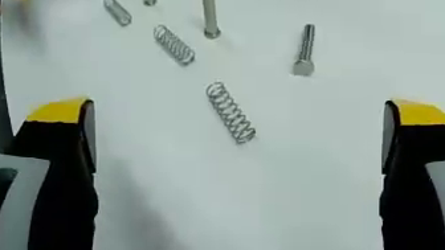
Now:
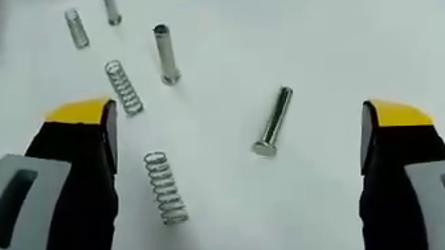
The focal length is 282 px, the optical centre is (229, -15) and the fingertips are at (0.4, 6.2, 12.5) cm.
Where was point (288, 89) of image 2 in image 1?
[311, 25]
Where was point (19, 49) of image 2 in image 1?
[61, 35]
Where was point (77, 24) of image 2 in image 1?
[116, 7]
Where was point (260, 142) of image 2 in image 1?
[299, 61]
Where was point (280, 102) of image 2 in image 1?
[306, 34]
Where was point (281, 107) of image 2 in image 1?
[308, 37]
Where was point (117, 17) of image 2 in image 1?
out of view
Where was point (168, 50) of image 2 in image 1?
[211, 6]
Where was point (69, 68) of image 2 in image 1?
[114, 42]
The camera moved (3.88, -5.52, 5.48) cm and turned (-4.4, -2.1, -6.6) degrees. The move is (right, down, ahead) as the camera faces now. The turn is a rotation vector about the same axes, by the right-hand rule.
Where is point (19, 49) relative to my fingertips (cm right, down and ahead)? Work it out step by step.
Match in image 1: (61, 35)
Lens distortion: too large to triangulate
Depth by eye ≈ 23.7 cm
Right of the camera ≈ -22.8 cm
Down from the camera ≈ 7.0 cm
Offset = (right, down, depth) - fingertips = (-22.8, 7.0, 23.7) - (0.4, 6.2, 12.5) = (-23.2, 0.8, 11.2) cm
Between the fingers? no
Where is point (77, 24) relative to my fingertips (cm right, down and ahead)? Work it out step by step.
Match in image 1: (116, 7)
Lens distortion: too large to triangulate
Depth by eye ≈ 27.0 cm
Right of the camera ≈ -16.4 cm
Down from the camera ≈ 4.3 cm
Offset = (right, down, depth) - fingertips = (-16.4, 4.3, 27.0) - (0.4, 6.2, 12.5) = (-16.8, -1.9, 14.5) cm
Between the fingers? no
